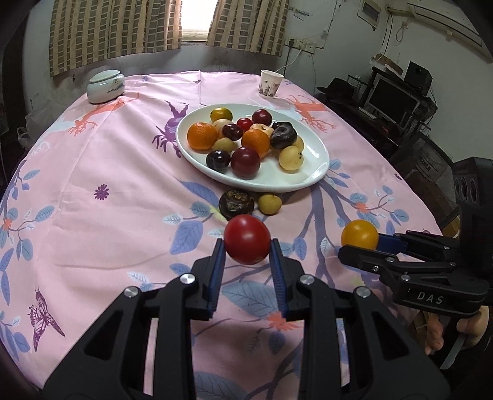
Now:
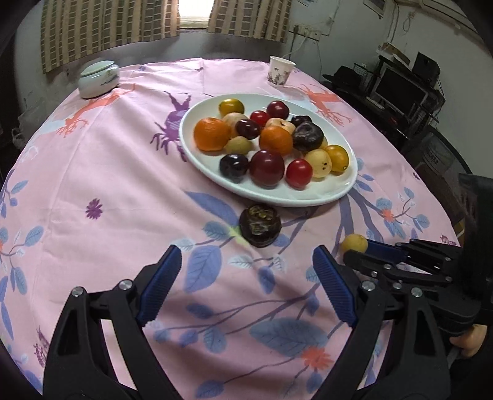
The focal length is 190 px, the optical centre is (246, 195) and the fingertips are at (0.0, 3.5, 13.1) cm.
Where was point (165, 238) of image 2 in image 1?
[159, 214]
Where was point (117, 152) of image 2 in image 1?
[122, 149]
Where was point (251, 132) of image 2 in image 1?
[235, 134]
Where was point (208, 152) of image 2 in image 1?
[199, 150]
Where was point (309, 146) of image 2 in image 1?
[283, 143]
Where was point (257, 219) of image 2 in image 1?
[233, 200]
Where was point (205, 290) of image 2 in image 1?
[187, 253]
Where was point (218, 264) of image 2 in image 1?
[200, 234]
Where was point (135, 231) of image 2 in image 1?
[135, 209]
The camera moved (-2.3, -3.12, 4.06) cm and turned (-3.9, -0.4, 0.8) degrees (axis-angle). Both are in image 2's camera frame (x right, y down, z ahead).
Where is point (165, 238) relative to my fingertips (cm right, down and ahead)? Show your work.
Match in image 1: (159, 214)
Lens distortion: small
Without the rotation = (159, 214) rotated by (3.9, 0.4, -0.8) degrees = (161, 202)
Disparity in y = 202 - 238 = -36 px
Pixels from centre = 202 - 195 = 7 px
Depth = (focal length * move down - pixels from centre * move ahead) / disparity = (190 * (-3.12) - 7 * 4.06) / (-36) = (-592.8 - 28.42) / (-36) = -621.22 / (-36) = 17.3 cm
Right of the camera: about -8.0 cm
Down from the camera: about 4.2 cm
From the fingertips = (right, down, depth) - fingertips = (-8.0, 4.2, 17.3) - (0.0, 3.5, 13.1) = (-8.0, 0.7, 4.2) cm
Would the fingertips close on that exact spot? no
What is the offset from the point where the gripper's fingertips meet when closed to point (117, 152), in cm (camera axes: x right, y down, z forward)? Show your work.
Match in image 1: (122, 149)
Lens distortion: too large to triangulate
Depth by eye: about 22.0 cm
Right of the camera: about -18.5 cm
Down from the camera: about -6.2 cm
From the fingertips = (right, down, depth) - fingertips = (-18.5, -6.2, 22.0) - (0.0, 3.5, 13.1) = (-18.5, -9.7, 8.9) cm
Would the fingertips close on that exact spot? no
